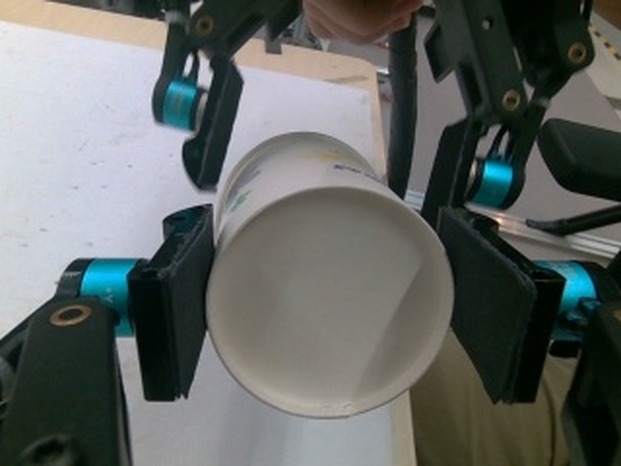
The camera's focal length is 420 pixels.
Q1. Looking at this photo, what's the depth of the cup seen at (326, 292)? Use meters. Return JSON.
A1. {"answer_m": 0.089}

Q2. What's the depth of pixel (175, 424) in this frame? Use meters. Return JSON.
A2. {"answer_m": 0.202}

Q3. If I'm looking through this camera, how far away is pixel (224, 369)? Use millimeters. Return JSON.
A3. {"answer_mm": 226}

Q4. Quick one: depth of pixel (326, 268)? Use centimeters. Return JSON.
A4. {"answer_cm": 8.8}

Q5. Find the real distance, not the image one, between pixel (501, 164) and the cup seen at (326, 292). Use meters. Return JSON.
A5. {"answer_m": 0.076}

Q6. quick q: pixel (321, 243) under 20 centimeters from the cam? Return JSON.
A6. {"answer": true}

